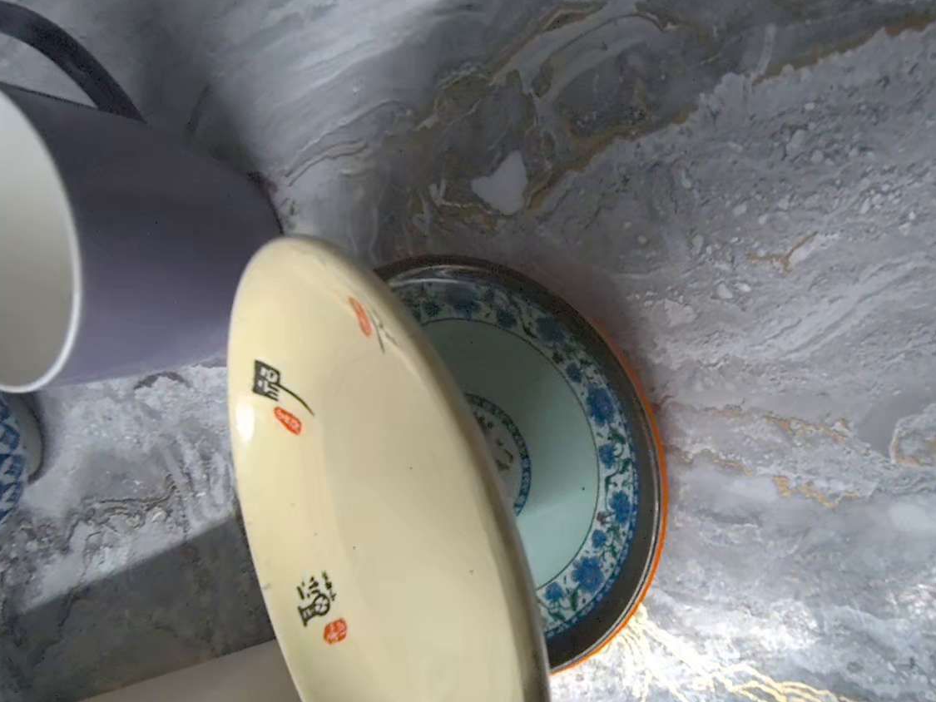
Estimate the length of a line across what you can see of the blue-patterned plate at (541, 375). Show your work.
True size: about 12.6 cm
Edge pixels: (480, 261), (631, 612)
Size in pixels = sqrt((631 - 480)^2 + (612 - 261)^2) = 382 px
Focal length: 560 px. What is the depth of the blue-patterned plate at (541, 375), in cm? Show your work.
Distance from the camera = focal length * true size / size in pixels = 560 * 12.6 / 382 = 18.5 cm
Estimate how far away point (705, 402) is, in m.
0.191
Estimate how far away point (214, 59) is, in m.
0.231
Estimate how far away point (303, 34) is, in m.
0.215
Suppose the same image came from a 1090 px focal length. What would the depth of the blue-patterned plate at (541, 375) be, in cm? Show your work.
Distance from the camera = focal length * true size / size in pixels = 1090 * 12.6 / 382 = 36.0 cm
